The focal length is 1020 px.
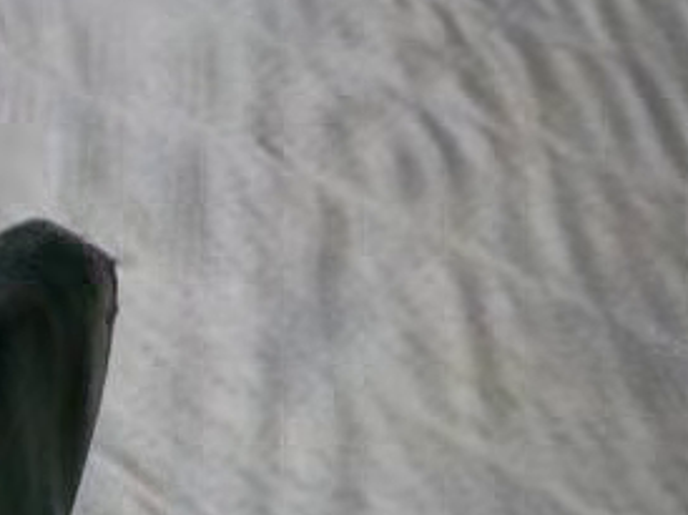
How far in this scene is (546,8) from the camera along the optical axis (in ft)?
2.275

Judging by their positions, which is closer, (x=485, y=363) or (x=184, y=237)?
(x=485, y=363)

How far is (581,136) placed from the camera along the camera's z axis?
0.601 m

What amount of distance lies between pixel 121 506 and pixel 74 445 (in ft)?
1.355

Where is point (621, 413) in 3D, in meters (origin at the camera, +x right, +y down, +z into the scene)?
(0.129, 0.072, 0.474)

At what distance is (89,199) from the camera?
636 millimetres

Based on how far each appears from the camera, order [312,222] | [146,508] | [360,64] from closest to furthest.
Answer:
[146,508] < [312,222] < [360,64]

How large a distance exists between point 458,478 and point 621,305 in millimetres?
127

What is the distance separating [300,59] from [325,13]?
54 mm

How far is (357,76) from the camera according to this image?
2.208ft

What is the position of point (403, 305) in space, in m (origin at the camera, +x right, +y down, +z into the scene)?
(0.032, 0.025, 0.537)

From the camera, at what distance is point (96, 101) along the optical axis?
70.3 cm

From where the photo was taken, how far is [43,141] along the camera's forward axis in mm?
683

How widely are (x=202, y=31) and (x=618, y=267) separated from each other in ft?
1.193

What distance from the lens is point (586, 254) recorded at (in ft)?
1.775

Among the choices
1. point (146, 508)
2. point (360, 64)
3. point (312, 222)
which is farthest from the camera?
point (360, 64)

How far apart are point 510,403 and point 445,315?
6.4cm

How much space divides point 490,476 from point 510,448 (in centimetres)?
1.7

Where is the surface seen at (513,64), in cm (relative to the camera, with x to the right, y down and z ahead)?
(11.1, -12.6, 65.8)

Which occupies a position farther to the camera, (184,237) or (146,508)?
(184,237)

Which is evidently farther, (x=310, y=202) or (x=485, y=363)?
(x=310, y=202)

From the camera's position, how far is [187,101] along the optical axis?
686mm

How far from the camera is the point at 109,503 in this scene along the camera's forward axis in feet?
1.601
